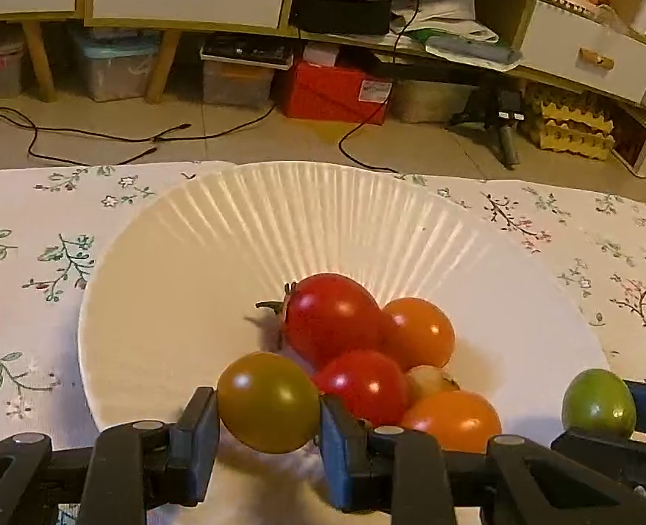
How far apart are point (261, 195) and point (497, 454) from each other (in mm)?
182

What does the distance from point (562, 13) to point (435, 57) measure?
33.9cm

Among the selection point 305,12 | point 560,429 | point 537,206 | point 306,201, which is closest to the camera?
point 560,429

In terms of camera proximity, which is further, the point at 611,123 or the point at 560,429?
the point at 611,123

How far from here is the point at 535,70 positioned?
1172mm

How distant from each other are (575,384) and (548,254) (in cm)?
17.7

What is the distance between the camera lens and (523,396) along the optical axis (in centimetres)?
21.7

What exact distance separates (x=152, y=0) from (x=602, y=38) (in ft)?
3.402

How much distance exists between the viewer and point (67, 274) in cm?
23.4

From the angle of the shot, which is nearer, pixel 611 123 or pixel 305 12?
pixel 305 12

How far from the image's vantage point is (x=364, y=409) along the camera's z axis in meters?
0.177

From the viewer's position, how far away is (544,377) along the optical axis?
0.220 m

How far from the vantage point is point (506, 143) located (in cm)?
120.7

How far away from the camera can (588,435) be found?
154mm

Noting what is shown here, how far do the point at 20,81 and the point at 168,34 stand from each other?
0.340m

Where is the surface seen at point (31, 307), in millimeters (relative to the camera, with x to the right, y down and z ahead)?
(-126, 19, 214)

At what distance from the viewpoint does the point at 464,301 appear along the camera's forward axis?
0.834 ft

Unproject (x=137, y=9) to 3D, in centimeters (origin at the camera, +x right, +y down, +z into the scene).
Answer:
(-33.7, -48.1, 91.1)

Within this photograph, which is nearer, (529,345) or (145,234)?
(145,234)

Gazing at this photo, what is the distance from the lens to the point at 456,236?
0.887ft

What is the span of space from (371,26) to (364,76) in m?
0.122

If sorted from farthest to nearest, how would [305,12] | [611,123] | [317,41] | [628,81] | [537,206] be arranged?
[611,123] > [628,81] > [317,41] > [305,12] > [537,206]

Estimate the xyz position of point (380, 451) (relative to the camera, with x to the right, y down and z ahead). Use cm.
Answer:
(1.2, 3.8, 10.7)
